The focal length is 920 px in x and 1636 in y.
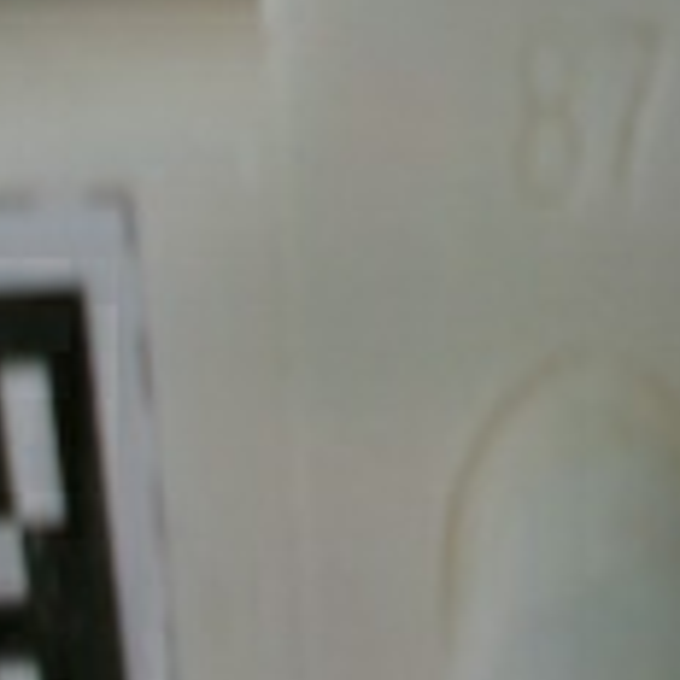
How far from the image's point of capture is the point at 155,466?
5.1 cm

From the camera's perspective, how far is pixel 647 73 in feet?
0.14

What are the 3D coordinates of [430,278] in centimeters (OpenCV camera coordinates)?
(0.4, -0.2, 4.2)

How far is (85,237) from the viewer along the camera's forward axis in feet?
0.16

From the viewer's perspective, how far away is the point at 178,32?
0.141 feet

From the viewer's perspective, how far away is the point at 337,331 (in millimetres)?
42

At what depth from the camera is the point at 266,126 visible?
1.60 inches

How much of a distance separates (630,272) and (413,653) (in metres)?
0.01

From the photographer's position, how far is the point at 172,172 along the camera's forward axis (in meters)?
0.04

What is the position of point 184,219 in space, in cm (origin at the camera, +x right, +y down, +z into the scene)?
(-0.7, -0.3, 4.6)

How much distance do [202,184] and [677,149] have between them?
22mm

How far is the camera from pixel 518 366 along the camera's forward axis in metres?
0.04

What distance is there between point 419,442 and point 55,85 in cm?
2.1

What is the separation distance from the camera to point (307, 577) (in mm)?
50

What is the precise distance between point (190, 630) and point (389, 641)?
0.039 ft

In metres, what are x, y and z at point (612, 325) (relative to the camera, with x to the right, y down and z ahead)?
(0.012, 0.000, 0.041)
